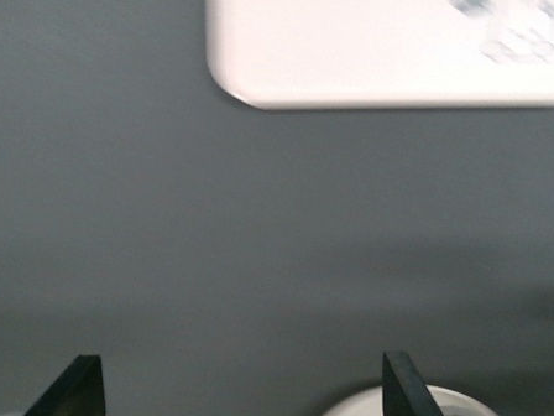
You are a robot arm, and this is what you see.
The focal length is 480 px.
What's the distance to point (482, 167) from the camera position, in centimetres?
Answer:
It's roughly 40 cm from the lens.
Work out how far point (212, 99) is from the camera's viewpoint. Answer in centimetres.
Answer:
It's about 39 cm away.
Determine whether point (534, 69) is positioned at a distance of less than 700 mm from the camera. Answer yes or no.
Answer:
yes
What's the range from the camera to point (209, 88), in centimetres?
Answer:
That's 39 cm.
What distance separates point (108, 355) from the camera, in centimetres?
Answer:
The camera is 42 cm from point (108, 355).
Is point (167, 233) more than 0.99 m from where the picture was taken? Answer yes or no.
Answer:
no
